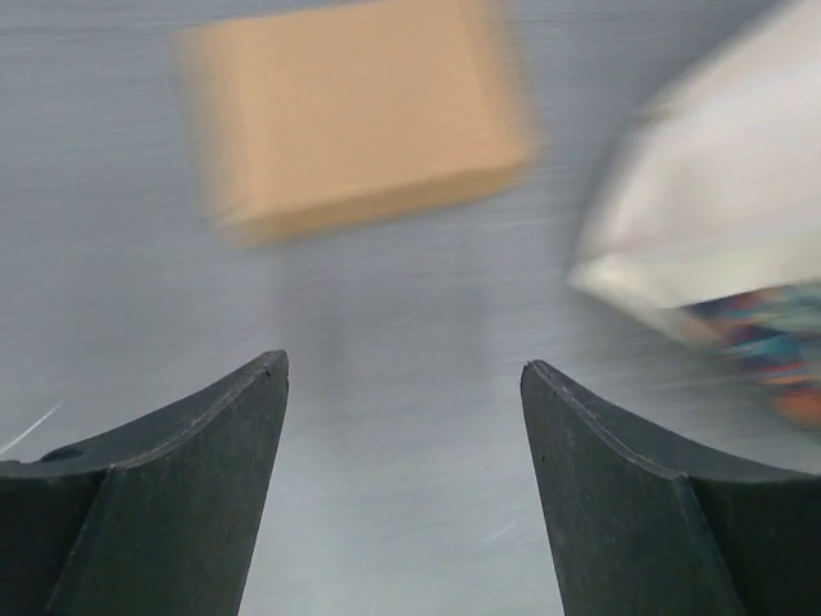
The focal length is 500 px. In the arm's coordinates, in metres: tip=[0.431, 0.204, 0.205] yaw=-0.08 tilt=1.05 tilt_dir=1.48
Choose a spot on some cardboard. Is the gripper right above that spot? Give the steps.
Cardboard: pixel (366, 112)
Going straight down, the gripper lands at: (402, 384)
Offset right in the picture ≈ -0.025 m
Offset up in the picture ≈ 0.167 m
Picture right, in the arm's axes = (cos(yaw), sin(yaw)) = (cos(-0.08), sin(-0.08)) = (0.997, -0.080)
Picture up, in the arm's axes = (-sin(yaw), cos(yaw)) = (0.080, 0.997)
Move = offset right × picture right + offset up × picture up = -0.025 × (0.997, -0.080) + 0.167 × (0.080, 0.997) = (-0.012, 0.168) m
Target = tip + move = (0.431, 0.204) + (-0.012, 0.168) = (0.419, 0.372) m
Length of the move = √((-0.012)² + 0.168²) = 0.168 m
Lined up (within 0.02 m)? 0.168 ≥ 0.02, so no
